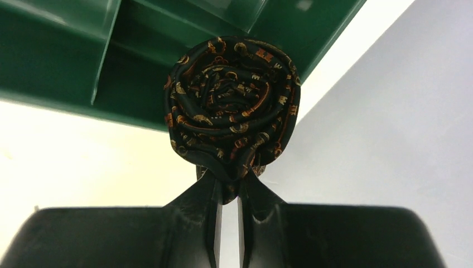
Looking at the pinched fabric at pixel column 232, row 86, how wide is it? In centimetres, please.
8.0 cm.
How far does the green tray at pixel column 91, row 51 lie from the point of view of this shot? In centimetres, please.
17.1 cm.
